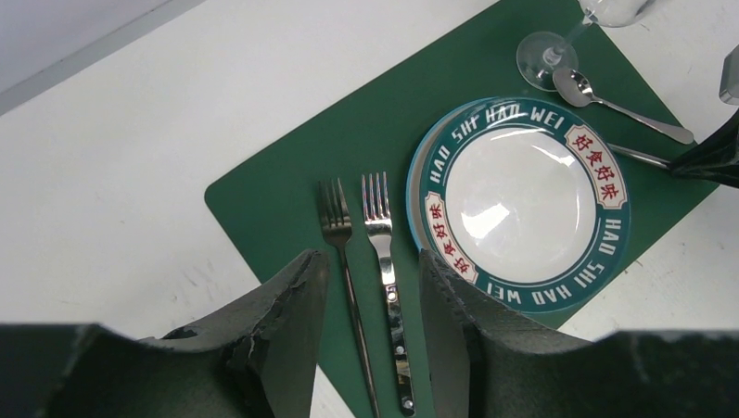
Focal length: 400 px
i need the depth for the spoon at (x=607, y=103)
Looks like 41.6 centimeters.
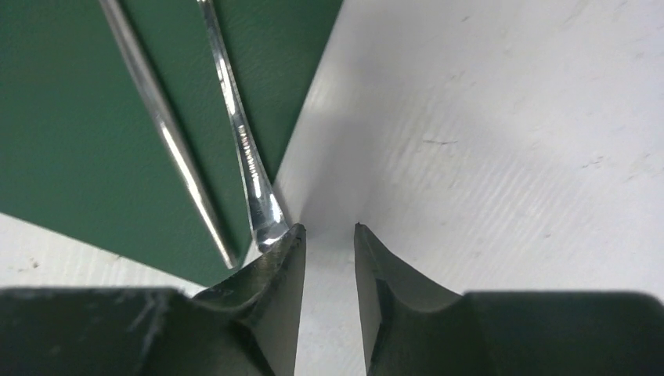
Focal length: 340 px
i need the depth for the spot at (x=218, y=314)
Looks like 4.4 centimeters.
